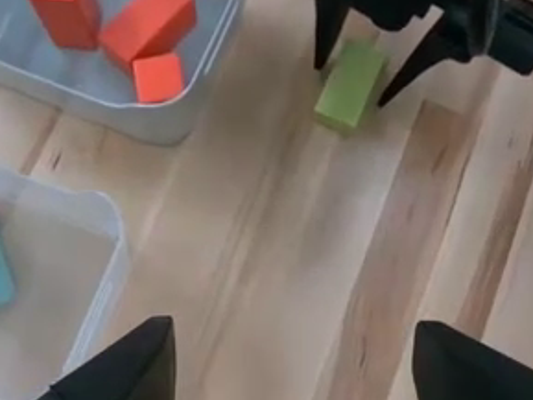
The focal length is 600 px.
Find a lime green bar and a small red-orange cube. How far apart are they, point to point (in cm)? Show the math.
Lime green bar: at (347, 96), depth ~ 39.1 cm
Small red-orange cube: at (157, 76), depth ~ 36.9 cm
Gap in the image plane ~ 12.1 cm
Depth gap = 39.1 - 36.9 = 2.2 cm
Distance = sqrt(gap in the image plane**2 + depth gap**2) = sqrt(12.1**2 + 2.2**2) = 12.3 cm
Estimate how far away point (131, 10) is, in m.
0.38
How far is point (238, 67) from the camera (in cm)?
40.6
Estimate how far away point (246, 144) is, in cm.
39.5
